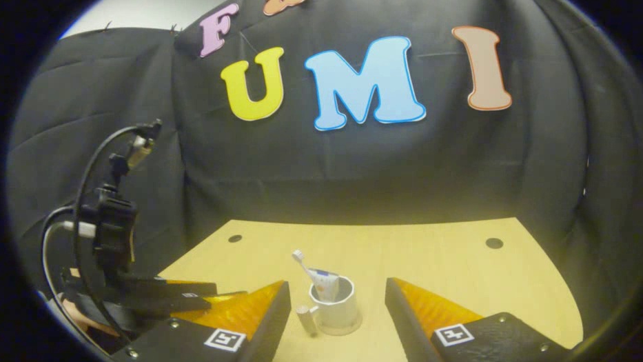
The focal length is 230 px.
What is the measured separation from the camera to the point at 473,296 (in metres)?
0.302

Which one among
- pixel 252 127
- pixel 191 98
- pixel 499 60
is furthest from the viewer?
pixel 191 98

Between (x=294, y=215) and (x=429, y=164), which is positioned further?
(x=294, y=215)

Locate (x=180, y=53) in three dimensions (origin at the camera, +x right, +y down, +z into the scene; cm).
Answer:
(-83.6, -84.3, 88.2)

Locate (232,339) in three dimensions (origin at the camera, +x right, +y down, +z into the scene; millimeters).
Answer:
(-39, 74, 65)

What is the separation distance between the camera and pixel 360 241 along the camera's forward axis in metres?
0.609

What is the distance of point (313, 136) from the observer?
0.723 metres

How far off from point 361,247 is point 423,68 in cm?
60.8

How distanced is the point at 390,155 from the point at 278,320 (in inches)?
23.65

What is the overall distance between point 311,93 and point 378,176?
1.247ft

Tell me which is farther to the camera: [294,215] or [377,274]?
[294,215]

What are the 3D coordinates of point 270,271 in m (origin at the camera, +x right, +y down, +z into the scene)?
(-0.136, 0.265, 0.526)

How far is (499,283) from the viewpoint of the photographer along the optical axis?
0.303 metres

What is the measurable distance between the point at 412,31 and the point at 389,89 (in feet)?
0.821

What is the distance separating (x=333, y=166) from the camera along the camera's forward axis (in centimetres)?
72.1

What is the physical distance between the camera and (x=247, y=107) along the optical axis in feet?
2.637

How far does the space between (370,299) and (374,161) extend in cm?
44.2

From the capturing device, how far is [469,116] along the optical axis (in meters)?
0.496

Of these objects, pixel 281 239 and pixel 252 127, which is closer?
pixel 281 239

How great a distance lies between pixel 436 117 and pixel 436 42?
0.911ft

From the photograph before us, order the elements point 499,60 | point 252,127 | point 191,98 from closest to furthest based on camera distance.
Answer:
1. point 499,60
2. point 252,127
3. point 191,98

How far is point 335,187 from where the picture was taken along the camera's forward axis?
73.8cm

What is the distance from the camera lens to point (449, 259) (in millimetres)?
440
